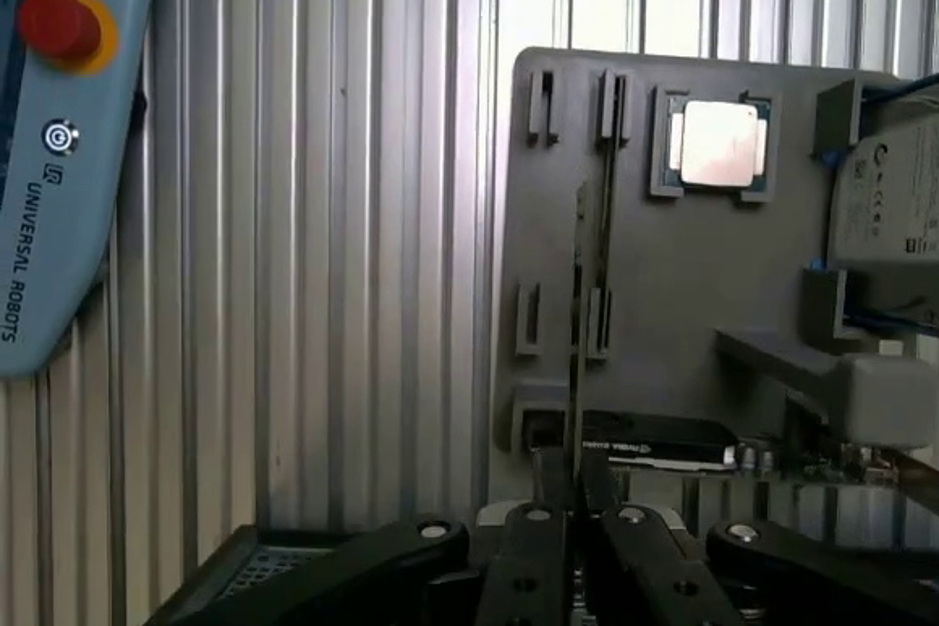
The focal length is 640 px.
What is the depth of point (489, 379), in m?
0.35
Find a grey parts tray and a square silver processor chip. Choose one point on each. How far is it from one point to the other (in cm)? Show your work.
Grey parts tray: pixel (696, 259), depth ≈ 33.7 cm
Square silver processor chip: pixel (718, 138), depth ≈ 32.0 cm
Gap in the image plane ≈ 6.1 cm
Depth gap = 33.7 − 32.0 = 1.7 cm
Straight-line distance = √(gap in the image plane² + depth gap²) = √(6.1² + 1.7²) = 6.3 cm
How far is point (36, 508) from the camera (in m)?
0.34
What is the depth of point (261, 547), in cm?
33.8
